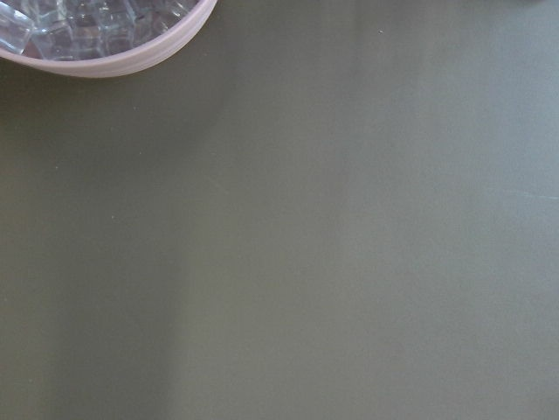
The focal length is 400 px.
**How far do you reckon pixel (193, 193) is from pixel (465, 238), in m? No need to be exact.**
0.23 m or so.

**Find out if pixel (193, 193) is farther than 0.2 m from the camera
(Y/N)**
Y

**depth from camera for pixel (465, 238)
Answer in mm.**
About 339 mm.

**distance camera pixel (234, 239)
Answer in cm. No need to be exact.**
About 32 cm.

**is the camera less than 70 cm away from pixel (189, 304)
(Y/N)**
Y

